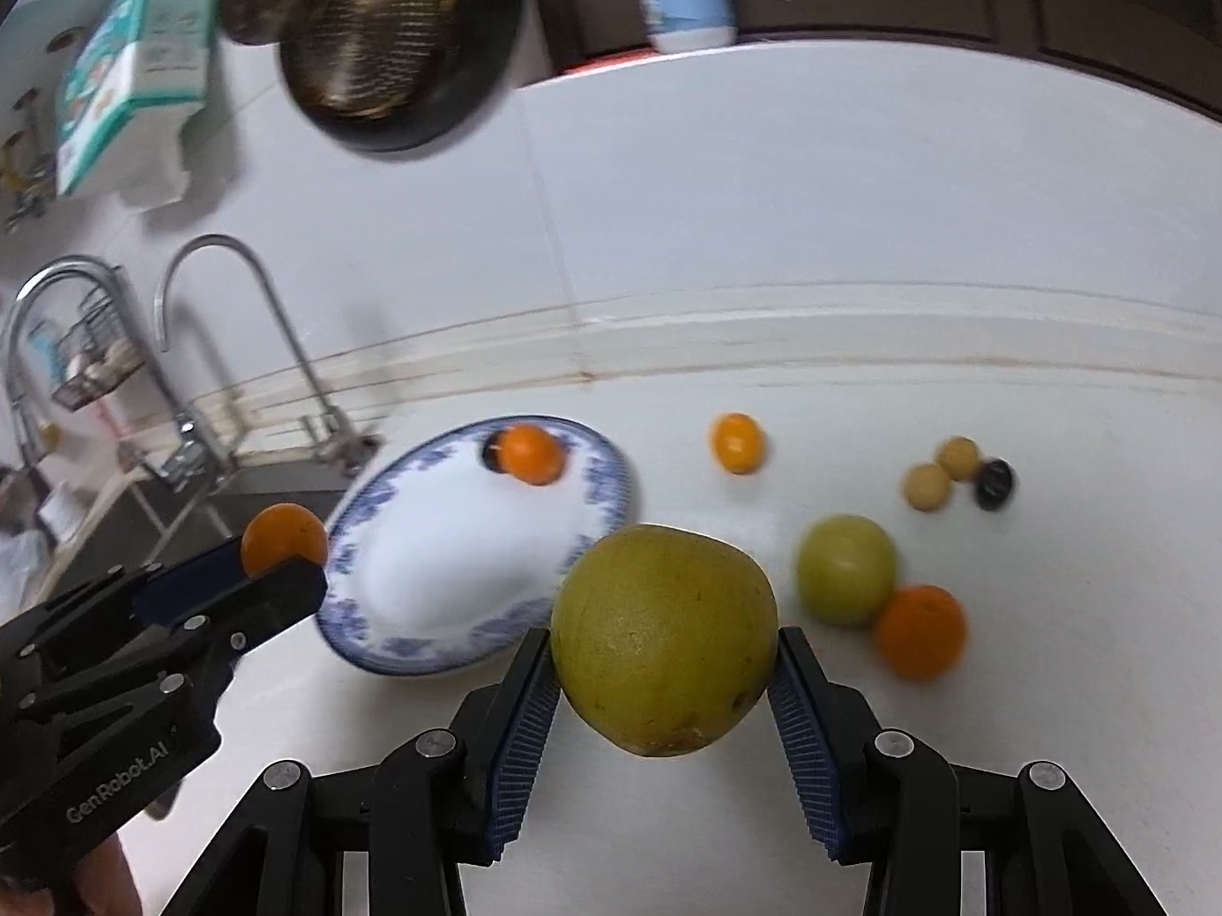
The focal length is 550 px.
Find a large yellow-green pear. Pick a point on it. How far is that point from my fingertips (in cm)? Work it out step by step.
Where the fingertips would meet: pixel (667, 644), depth ~ 12.9 cm
Large yellow-green pear: pixel (664, 637), depth ~ 9.2 cm
Ahead = object depth - fingertip depth = 9.2 - 12.9 = -3.7 cm
Right of the fingertips ~ -0.1 cm
Down from the fingertips ~ -1.2 cm
Distance = sqrt(ahead**2 + right**2 + down**2) = sqrt((-3.7)**2 + (-0.1)**2 + (-1.2)**2) = 3.9 cm
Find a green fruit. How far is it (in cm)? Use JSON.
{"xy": [848, 569], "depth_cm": 21.4}
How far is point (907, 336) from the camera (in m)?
0.37
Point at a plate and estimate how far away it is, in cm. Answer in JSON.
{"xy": [443, 567], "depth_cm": 30.4}
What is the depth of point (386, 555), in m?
0.32
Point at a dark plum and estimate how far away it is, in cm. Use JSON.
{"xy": [994, 483], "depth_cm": 25.4}
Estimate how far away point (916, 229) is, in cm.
32.7
